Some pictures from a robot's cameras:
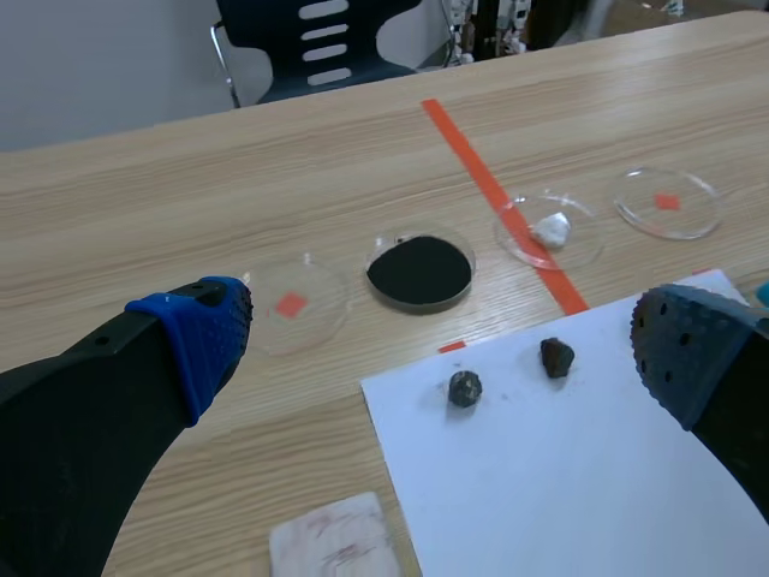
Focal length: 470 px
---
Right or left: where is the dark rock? right
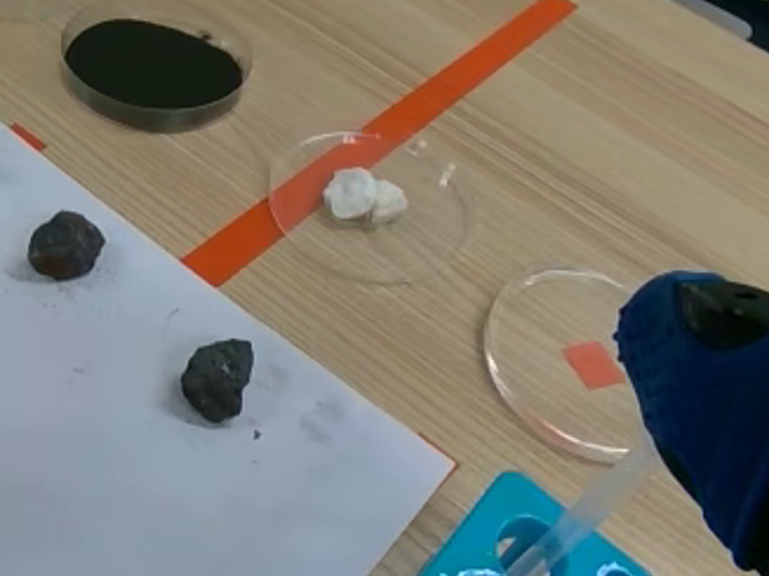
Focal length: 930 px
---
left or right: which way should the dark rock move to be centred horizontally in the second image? right
